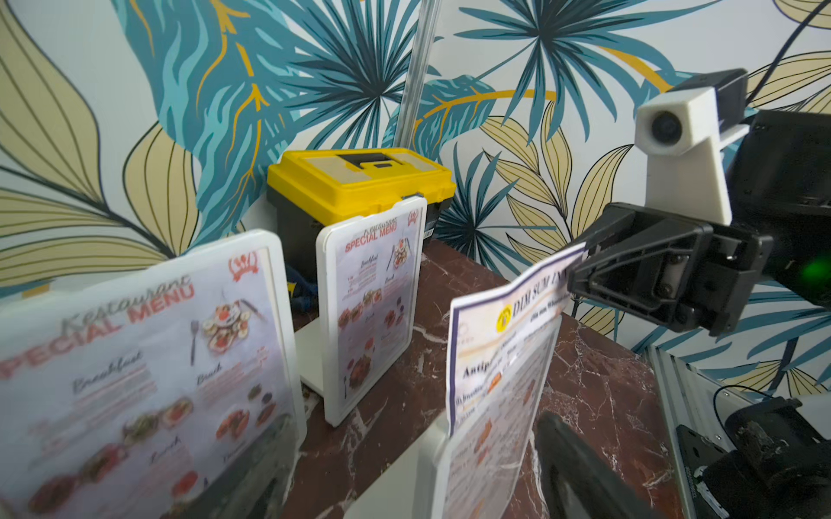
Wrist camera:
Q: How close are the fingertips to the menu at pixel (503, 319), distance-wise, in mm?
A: ~65 millimeters
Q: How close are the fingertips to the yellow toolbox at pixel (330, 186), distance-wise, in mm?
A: ~358 millimeters
